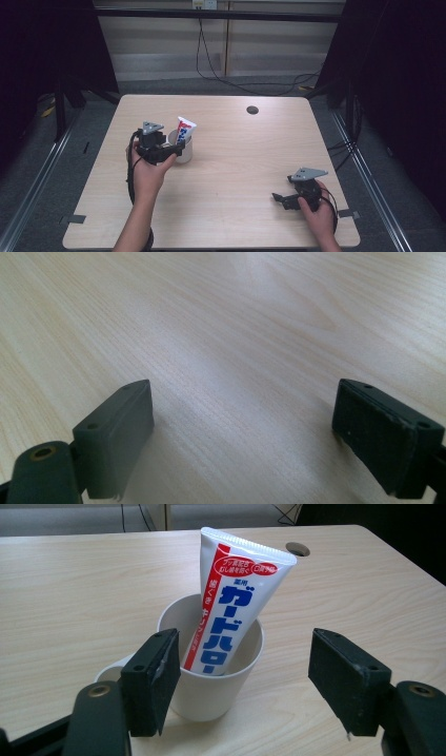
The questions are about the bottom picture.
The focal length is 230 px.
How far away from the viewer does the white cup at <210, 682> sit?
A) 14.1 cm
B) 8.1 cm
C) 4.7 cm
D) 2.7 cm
A) 14.1 cm
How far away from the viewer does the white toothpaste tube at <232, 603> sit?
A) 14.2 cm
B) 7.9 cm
A) 14.2 cm
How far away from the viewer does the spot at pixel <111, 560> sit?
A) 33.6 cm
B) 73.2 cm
A) 33.6 cm
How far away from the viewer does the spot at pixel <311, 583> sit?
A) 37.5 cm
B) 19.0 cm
A) 37.5 cm
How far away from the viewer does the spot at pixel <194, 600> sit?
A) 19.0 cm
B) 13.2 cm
A) 19.0 cm
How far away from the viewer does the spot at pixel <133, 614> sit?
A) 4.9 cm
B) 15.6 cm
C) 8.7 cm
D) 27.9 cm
D) 27.9 cm
